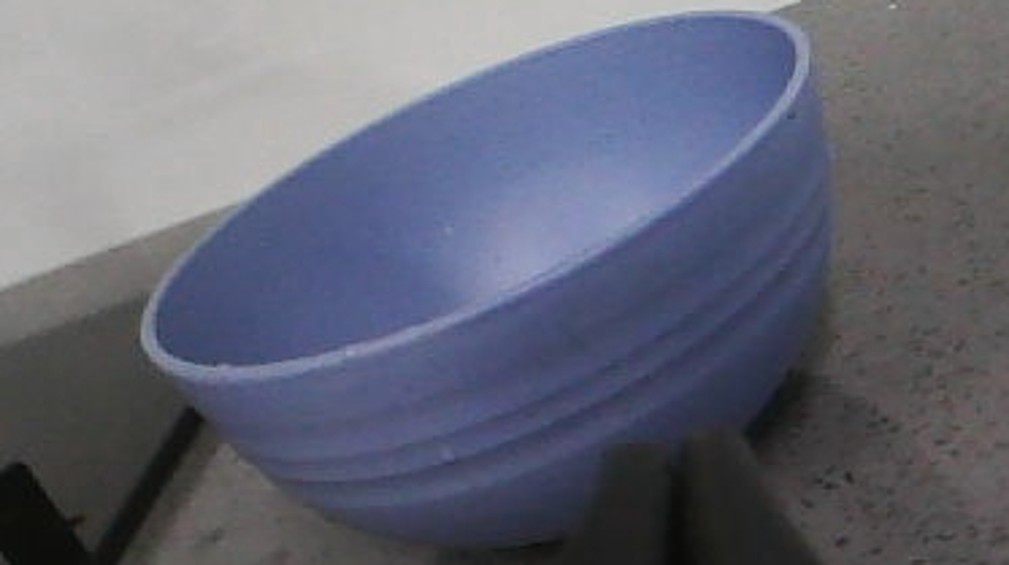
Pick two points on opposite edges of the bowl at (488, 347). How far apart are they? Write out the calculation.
Physical size ≈ 12.2 cm
Opposite edges: (246, 456), (820, 120)
Size in pixels = √((820 - 246)² + (456 - 120)²) = 665 px
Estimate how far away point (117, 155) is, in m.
0.59
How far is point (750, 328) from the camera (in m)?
0.24
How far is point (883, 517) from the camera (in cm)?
24.4
